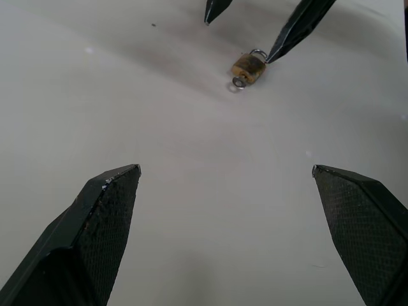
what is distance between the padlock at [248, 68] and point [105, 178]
6.6 inches
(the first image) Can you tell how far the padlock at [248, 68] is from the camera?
8.2 inches
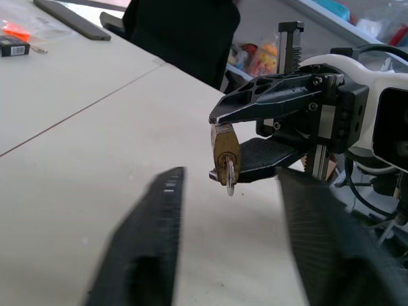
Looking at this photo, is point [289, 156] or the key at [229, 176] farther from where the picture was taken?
point [289, 156]
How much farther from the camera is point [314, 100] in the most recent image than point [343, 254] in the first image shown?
2.6 inches
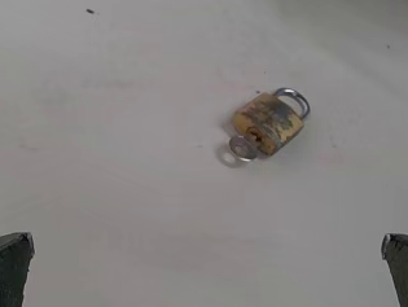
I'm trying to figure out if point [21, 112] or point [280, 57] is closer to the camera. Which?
point [21, 112]
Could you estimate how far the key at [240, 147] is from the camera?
8.2 inches
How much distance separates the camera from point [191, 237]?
6.7 inches
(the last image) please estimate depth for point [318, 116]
9.4 inches
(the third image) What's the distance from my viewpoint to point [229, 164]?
7.9 inches
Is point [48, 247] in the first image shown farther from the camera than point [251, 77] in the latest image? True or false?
false
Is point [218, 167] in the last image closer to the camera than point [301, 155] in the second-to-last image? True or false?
false
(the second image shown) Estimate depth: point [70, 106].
13.2 inches
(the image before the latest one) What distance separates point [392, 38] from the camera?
50.1 inches
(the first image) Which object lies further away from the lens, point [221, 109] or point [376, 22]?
point [376, 22]
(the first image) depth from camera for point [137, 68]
7.8 inches
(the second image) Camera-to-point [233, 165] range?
4.3 inches
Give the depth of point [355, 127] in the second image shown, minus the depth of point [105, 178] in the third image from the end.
2.9 inches
